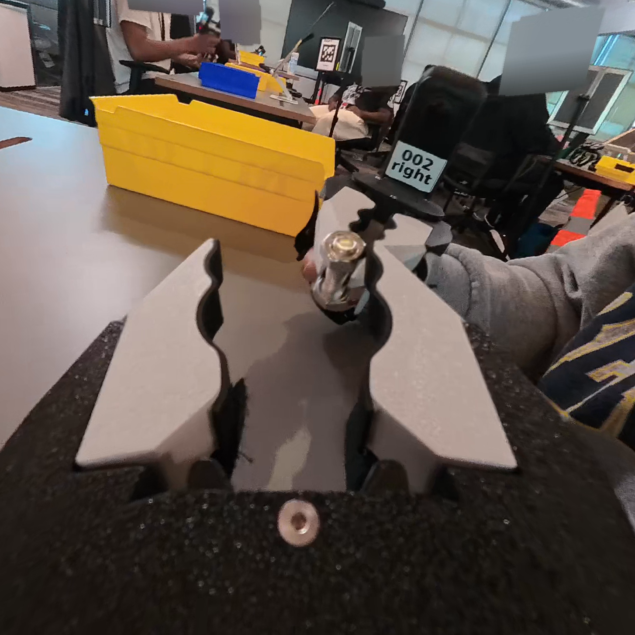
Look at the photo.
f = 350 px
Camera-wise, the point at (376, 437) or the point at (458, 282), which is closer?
point at (376, 437)
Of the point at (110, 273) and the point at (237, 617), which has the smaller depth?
point at (237, 617)
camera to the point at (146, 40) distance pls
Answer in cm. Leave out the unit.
151.3
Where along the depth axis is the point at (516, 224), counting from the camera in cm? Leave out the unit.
253.0
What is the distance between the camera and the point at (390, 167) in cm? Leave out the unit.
27.3
